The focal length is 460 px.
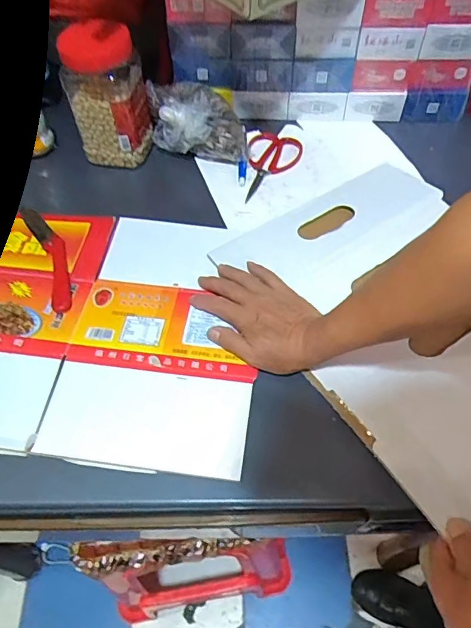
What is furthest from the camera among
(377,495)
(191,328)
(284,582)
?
(284,582)

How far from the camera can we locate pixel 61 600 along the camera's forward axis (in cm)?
102.7

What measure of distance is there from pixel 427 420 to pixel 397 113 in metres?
0.516

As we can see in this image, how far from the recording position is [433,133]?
735 millimetres

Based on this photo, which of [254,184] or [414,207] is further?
[254,184]

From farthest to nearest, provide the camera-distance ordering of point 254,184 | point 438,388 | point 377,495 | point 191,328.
point 254,184 → point 191,328 → point 438,388 → point 377,495

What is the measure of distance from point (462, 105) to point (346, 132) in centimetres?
17.9

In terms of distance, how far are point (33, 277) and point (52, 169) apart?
26.1 centimetres

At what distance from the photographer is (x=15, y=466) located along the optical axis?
0.446 m

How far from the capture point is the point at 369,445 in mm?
446

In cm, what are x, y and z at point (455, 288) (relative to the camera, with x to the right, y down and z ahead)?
(14.2, -1.7, 29.9)

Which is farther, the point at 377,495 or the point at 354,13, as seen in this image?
the point at 354,13

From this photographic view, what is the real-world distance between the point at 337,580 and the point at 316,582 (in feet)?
0.154

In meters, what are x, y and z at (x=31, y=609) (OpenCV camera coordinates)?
(-0.447, 0.649, 1.019)

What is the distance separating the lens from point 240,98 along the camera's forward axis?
0.752m

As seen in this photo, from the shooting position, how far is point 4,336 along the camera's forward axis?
51.6 cm

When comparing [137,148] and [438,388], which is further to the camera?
[137,148]

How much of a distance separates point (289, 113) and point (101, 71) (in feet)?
1.000

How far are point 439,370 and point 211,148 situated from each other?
434mm

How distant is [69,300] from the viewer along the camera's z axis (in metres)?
0.544

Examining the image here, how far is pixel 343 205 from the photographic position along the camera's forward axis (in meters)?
0.616

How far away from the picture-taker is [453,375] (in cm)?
47.7

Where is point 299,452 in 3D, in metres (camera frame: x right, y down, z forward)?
(0.062, 0.135, 0.451)
